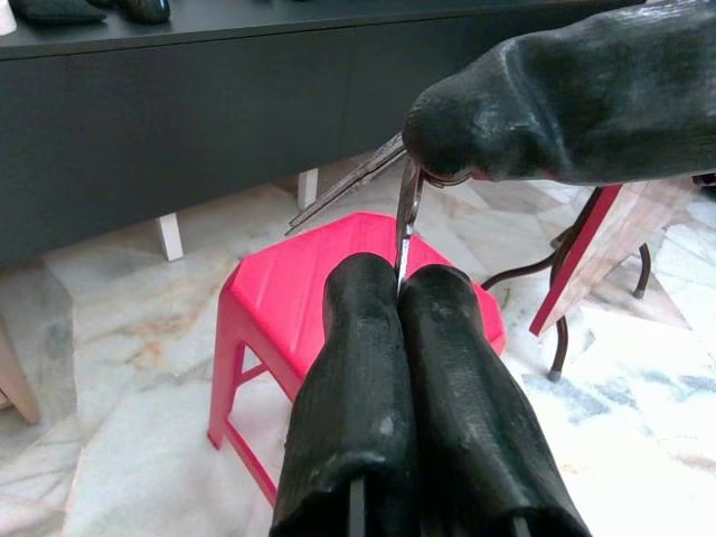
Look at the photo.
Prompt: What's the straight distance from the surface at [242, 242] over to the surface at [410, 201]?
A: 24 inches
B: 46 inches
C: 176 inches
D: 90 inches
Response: B

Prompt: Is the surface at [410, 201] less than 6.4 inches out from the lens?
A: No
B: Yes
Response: B

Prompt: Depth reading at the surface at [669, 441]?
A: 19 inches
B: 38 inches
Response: B

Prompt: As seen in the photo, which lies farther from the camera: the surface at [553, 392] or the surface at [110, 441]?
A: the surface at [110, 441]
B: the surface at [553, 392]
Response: B

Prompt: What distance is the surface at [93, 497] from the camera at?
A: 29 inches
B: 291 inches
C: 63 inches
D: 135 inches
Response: A

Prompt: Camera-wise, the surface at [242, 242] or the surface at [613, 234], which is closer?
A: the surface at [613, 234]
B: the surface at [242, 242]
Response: A

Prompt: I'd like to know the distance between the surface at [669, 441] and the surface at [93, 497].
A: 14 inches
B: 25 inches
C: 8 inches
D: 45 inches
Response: D

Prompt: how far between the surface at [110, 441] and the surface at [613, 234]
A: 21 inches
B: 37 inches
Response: B

